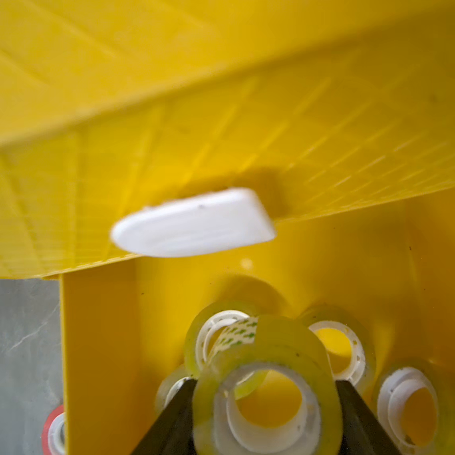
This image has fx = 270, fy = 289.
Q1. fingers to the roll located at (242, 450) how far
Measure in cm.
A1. 1.8 centimetres

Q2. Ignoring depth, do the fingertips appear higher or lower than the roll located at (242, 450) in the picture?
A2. higher

